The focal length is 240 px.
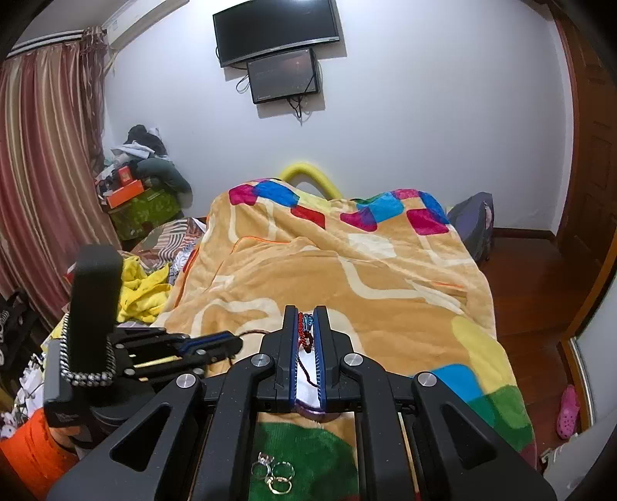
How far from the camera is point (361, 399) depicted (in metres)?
0.06

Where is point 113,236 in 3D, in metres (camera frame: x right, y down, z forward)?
(-1.507, -0.152, 1.479)

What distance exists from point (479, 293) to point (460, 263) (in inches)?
3.94

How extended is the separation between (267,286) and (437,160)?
1353mm

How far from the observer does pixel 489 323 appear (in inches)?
14.33

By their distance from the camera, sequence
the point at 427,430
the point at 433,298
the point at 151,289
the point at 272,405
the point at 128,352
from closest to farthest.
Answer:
the point at 427,430 < the point at 272,405 < the point at 128,352 < the point at 433,298 < the point at 151,289

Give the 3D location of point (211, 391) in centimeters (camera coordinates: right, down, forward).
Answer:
(-2.8, 4.4, 6.3)

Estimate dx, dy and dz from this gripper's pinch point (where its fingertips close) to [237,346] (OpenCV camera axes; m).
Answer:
(-0.058, 0.046, 0.071)

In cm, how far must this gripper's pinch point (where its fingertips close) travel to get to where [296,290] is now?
23.4

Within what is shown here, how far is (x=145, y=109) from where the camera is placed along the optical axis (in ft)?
4.39

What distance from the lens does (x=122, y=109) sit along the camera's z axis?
1.35 m

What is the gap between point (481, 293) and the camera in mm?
401

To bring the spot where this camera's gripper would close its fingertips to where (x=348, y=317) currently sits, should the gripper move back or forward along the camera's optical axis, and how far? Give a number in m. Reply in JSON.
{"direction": "forward", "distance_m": 0.190}

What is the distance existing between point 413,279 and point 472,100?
1.32 metres

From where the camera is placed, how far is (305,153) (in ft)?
4.52

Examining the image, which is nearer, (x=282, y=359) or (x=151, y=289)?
(x=282, y=359)

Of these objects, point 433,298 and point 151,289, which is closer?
point 433,298

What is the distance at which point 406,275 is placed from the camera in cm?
47.2

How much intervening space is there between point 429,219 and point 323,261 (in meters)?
0.41

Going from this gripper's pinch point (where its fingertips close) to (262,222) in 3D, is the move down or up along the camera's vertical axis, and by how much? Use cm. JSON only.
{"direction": "up", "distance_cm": 12.5}

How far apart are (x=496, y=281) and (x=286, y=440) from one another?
1.41 m

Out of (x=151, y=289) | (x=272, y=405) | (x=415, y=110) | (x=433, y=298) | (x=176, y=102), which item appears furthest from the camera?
(x=176, y=102)

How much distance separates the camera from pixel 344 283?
0.36 metres

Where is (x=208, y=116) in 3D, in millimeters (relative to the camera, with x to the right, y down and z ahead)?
(-622, -935, 1335)

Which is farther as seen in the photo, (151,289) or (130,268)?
(130,268)

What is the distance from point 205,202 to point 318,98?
113.3cm

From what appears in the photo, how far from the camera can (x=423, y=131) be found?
3.672 ft
